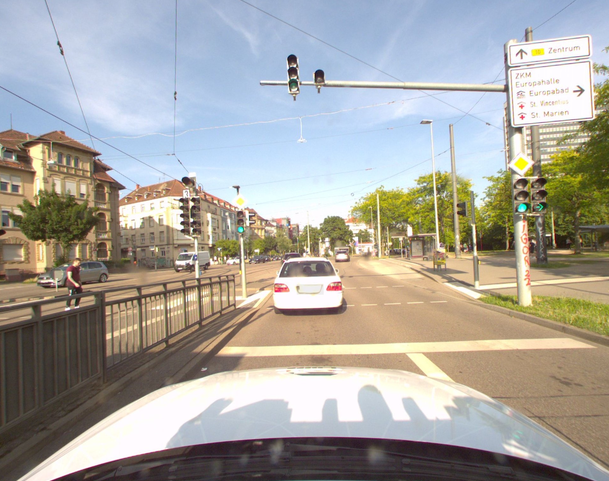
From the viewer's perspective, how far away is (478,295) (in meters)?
9.35

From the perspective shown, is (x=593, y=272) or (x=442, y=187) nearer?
(x=593, y=272)

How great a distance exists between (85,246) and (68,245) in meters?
9.29

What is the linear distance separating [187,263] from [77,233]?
407 inches

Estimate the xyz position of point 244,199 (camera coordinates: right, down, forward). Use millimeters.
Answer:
(-2190, -1458, 11330)

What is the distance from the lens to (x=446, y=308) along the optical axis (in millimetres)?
7986

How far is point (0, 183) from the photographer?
34.1 metres

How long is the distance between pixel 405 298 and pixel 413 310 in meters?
2.00

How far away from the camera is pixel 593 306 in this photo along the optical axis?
21.3ft

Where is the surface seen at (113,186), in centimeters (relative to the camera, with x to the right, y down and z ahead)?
(-2722, -753, 4451)

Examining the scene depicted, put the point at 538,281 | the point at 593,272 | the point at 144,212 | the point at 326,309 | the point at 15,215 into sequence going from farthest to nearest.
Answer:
the point at 144,212
the point at 15,215
the point at 593,272
the point at 538,281
the point at 326,309

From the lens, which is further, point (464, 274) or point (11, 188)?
point (11, 188)

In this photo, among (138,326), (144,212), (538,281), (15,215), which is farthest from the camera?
(144,212)

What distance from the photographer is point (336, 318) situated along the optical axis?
704 centimetres

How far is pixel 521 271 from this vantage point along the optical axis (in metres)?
15.2

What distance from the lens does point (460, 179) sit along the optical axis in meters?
37.6

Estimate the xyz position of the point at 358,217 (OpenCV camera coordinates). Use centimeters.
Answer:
(1077, -447, 6145)

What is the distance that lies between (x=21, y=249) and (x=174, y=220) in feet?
93.3

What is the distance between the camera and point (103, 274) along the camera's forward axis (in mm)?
21753

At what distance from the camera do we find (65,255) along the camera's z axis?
3070cm

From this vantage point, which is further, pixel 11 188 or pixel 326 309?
pixel 11 188

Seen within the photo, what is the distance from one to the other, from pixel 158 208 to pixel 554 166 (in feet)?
213

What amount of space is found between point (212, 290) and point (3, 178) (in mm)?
41962
